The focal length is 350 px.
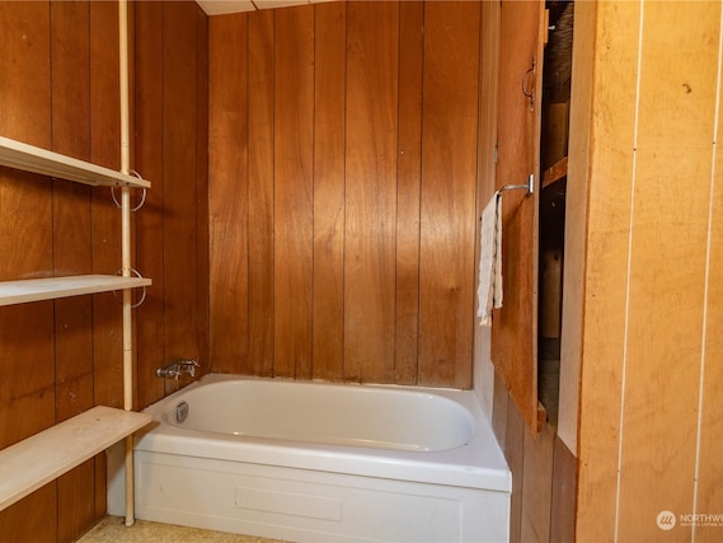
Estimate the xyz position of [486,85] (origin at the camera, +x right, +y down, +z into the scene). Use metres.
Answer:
(0.54, -0.82, 1.58)

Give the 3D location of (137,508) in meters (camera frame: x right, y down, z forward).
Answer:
(-0.86, 0.91, 1.31)

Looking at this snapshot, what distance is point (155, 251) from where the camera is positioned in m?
1.55

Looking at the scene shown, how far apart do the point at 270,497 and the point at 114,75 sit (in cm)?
167

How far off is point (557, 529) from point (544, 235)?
669 mm

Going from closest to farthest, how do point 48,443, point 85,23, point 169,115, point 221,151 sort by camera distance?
point 48,443
point 85,23
point 169,115
point 221,151

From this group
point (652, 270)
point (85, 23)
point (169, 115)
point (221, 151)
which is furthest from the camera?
point (221, 151)

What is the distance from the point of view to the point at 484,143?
1594mm

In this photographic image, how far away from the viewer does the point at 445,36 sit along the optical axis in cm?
173

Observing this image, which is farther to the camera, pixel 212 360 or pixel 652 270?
pixel 212 360

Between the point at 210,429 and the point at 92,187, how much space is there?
1.25 m

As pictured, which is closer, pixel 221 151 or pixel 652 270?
pixel 652 270

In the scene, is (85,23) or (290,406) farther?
(290,406)

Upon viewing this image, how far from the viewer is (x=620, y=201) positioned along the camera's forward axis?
0.62m

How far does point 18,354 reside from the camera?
1.00m

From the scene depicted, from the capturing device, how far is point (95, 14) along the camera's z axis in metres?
1.22

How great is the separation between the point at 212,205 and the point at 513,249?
63.7 inches

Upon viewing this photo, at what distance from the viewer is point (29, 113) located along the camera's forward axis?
102 centimetres

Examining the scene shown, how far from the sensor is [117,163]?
4.40 feet

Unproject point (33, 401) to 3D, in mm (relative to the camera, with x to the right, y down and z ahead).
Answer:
(-1016, 401, 1043)

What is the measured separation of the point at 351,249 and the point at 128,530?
146 centimetres

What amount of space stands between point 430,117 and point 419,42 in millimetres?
365

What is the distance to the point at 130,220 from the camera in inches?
54.0
